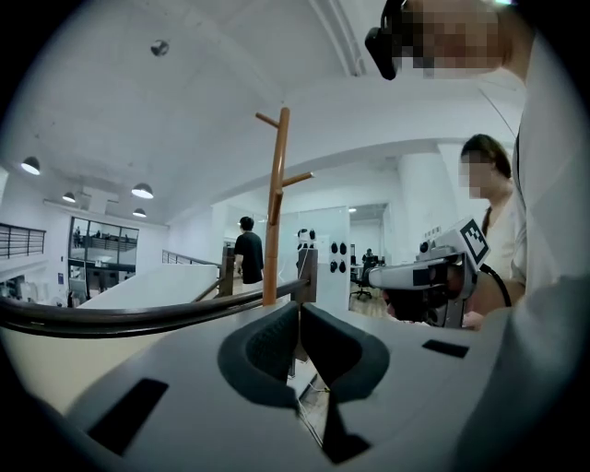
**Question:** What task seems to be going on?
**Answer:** Possibly operating or demonstrating a gripper near a wooden stand.

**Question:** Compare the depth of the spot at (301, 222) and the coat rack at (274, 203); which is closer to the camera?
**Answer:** It looks like the coat rack at (274, 203) is nearer.

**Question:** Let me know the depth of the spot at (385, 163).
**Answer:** Estimated at 8.5 feet.

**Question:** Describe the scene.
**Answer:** A wide-angle view shows a bright white indoor space with hanging lamps, railings and a glass partition. A wooden stand with pegs rises behind the dark gripper jaws in front. People are around, including one in dark clothes with their back turned and others on the right near a device with a black-and-white square marker.

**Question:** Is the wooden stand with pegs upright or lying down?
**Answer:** The wooden stand is upright.

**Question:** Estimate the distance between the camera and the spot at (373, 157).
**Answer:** Looks like 3.8 feet.

